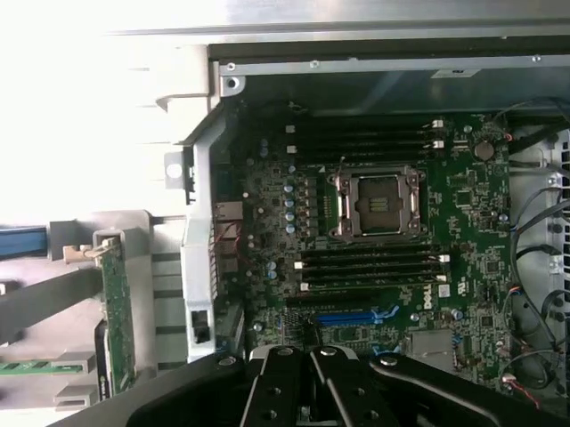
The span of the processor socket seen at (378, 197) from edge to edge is 8 cm.
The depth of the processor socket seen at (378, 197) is 36 cm.
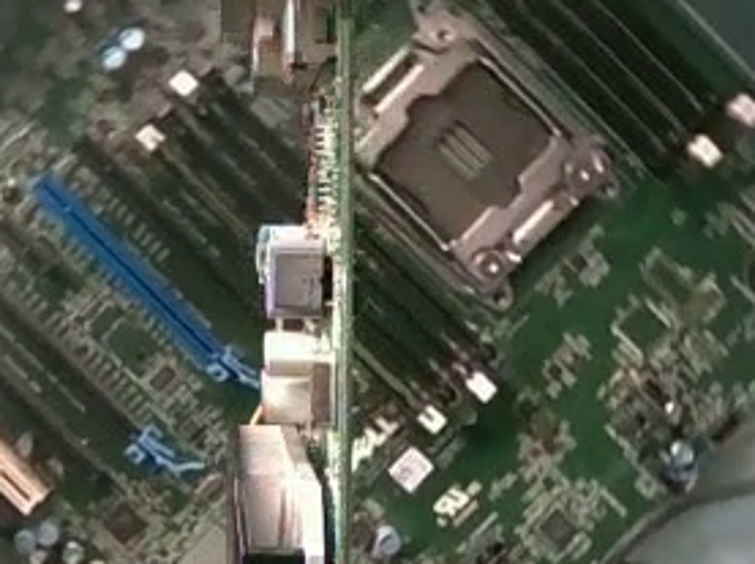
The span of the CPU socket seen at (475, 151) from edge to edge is 8 cm.
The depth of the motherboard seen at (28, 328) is 38 cm.
